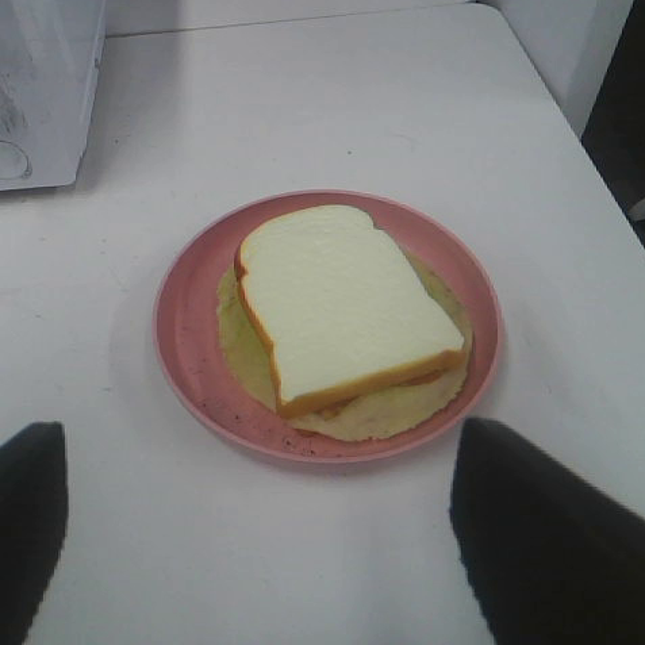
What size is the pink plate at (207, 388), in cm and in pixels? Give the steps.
Actual size ≈ 20.5 cm
Opposite edges: (157, 326), (500, 326)
Size in pixels = 500 - 157 = 343 px
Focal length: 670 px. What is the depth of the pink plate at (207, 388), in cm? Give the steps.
Distance from the camera = focal length · actual size / size in pixels = 670 · 20.5 / 343 = 40.0 cm
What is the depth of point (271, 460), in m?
0.368
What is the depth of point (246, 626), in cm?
32.4
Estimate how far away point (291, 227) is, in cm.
42.8
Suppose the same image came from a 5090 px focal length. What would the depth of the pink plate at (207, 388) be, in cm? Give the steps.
Distance from the camera = focal length · actual size / size in pixels = 5090 · 20.5 / 343 = 304.2 cm
